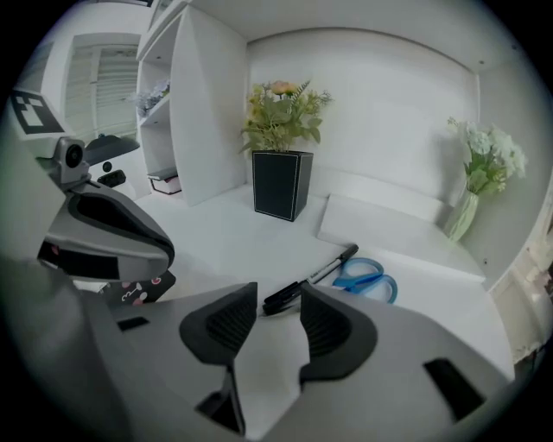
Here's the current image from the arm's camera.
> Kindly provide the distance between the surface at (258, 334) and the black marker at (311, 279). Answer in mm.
75
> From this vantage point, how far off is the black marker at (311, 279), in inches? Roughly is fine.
5
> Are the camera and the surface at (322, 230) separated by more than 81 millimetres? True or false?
True.
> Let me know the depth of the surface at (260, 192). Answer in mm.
238
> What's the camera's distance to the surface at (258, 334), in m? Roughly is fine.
0.09
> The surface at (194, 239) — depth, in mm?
185
